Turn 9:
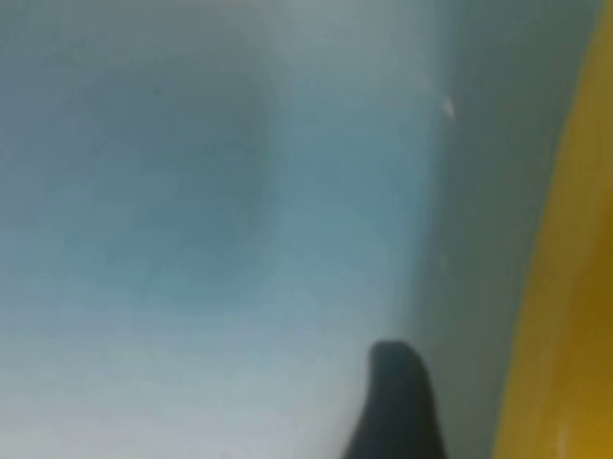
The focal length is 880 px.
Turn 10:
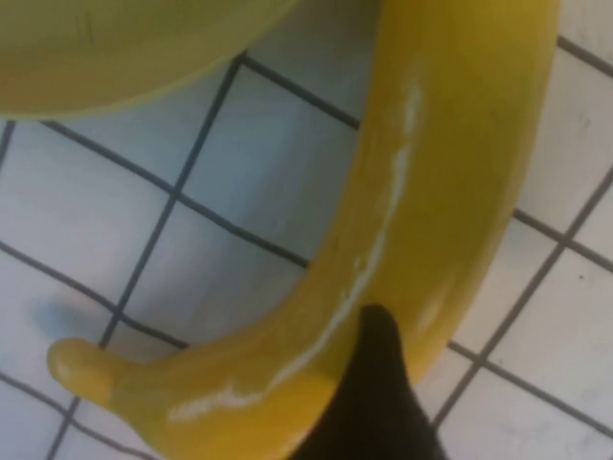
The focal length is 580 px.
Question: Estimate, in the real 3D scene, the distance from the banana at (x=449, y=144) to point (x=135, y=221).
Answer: 11.0 centimeters

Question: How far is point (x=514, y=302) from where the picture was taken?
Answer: 18.0 centimeters

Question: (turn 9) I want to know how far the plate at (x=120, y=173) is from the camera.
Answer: 14.9 centimeters

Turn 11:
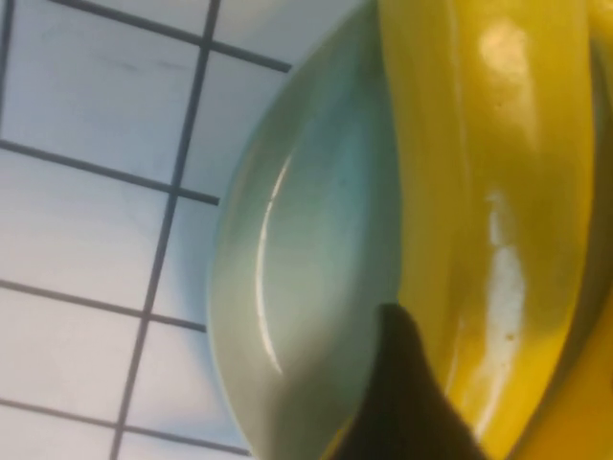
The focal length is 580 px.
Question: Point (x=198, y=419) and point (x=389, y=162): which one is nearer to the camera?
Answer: Point (x=389, y=162)

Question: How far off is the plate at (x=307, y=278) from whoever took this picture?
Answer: 18.0 centimeters

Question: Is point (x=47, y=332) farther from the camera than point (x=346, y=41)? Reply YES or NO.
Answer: YES

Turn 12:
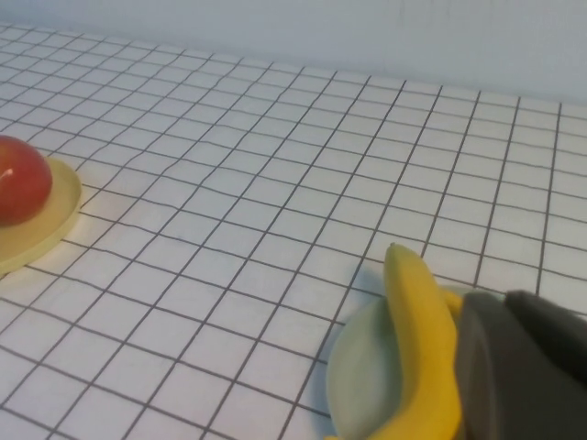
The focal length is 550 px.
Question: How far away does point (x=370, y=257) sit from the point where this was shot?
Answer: 52.8 centimeters

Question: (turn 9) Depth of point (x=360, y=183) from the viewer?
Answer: 15.3 centimeters

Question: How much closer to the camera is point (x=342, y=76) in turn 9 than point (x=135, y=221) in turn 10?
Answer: 4.4 centimeters

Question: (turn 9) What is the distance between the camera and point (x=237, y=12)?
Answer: 14.2 centimeters

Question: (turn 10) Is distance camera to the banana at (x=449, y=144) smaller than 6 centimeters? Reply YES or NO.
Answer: NO

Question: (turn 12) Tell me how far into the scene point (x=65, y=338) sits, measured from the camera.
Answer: 47.1 centimeters

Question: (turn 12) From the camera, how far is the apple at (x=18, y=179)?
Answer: 49.3 centimeters

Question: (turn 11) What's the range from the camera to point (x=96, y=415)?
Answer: 19.7 centimeters

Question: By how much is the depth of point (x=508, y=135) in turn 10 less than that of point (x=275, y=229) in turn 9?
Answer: 2.9 centimeters

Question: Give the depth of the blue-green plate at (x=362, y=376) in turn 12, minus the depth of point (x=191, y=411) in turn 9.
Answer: 24.6 centimeters

